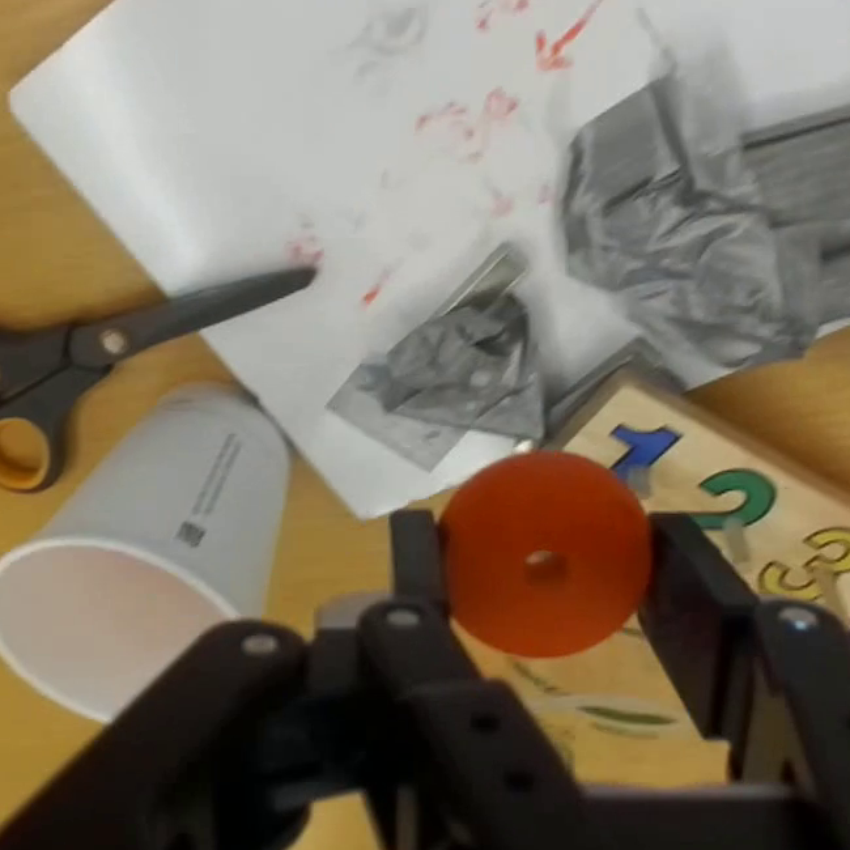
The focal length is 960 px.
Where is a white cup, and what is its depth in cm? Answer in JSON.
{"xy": [196, 502], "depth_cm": 30.2}
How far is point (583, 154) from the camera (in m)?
0.284
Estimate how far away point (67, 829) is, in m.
0.088
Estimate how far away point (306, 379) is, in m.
0.354
